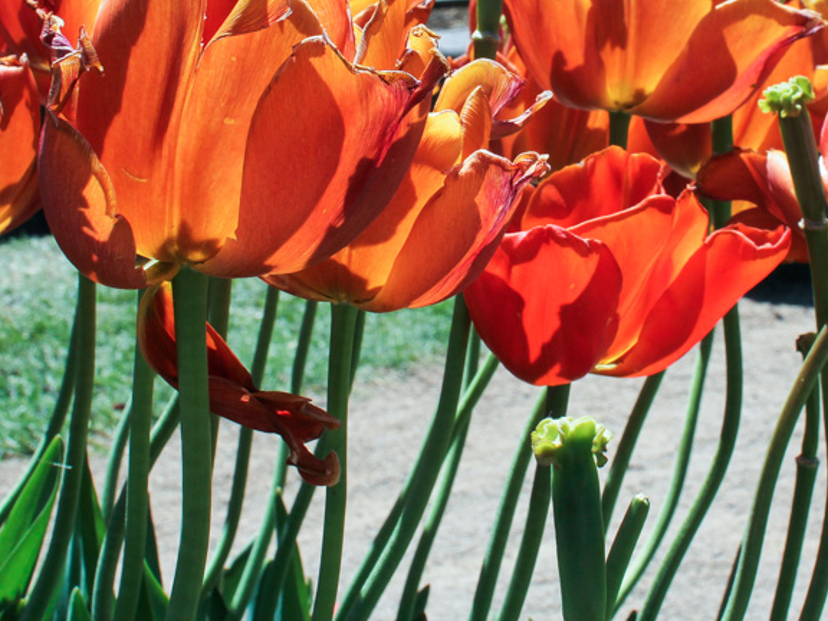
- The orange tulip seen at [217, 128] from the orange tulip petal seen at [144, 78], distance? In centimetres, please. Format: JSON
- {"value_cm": 2.2}
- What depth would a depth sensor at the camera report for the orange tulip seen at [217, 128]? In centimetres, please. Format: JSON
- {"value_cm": 50.4}
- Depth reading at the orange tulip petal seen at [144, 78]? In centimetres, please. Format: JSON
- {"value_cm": 50.5}
